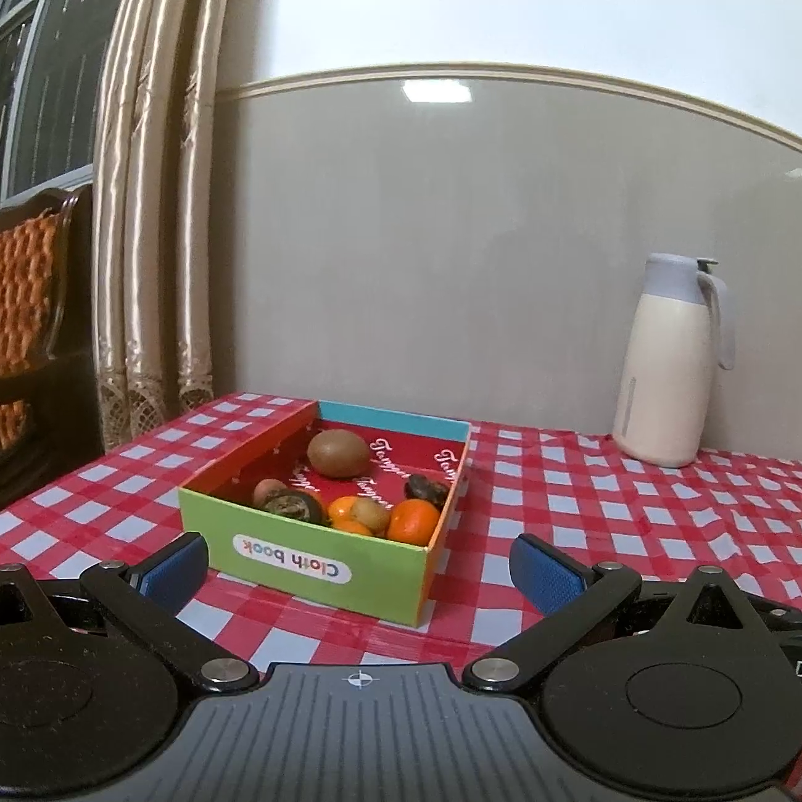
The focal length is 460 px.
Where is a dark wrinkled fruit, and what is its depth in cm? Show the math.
Position in the image: (430, 491)
Edges: (406, 483), (447, 498)
Apparent size = sqrt((447 - 406)^2 + (498 - 483)^2) = 44 px
Real size: about 3.4 cm
Depth = focal length * real size / apparent size = 460 * 3.4 / 44 = 35.5 cm
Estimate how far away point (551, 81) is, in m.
0.502
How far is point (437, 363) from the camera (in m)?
0.683
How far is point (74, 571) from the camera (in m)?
0.267
